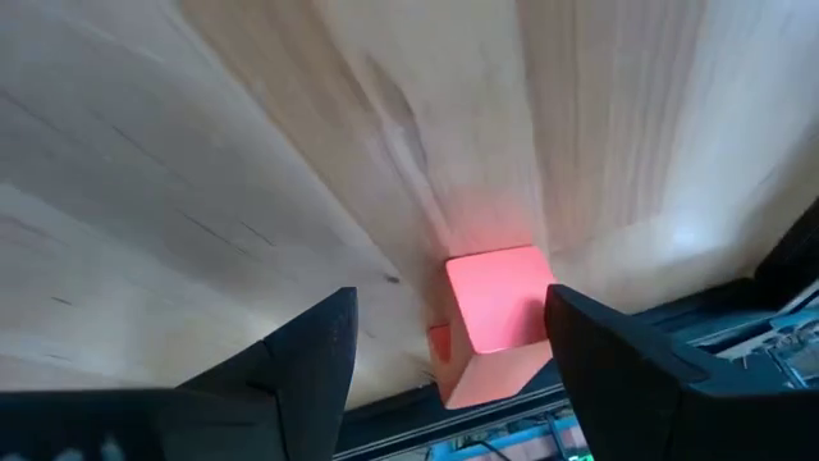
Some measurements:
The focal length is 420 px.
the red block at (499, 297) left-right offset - right 12 mm
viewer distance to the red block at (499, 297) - 114 mm
